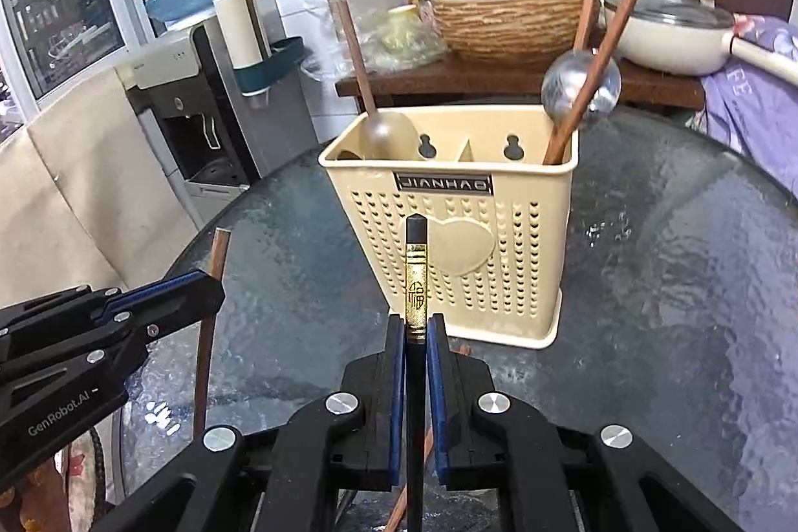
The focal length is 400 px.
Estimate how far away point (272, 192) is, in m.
0.536
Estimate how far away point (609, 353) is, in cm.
25.4
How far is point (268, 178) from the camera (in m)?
0.573
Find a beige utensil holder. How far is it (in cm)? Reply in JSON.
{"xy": [494, 209], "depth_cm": 20.3}
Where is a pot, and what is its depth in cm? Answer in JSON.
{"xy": [670, 34], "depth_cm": 52.4}
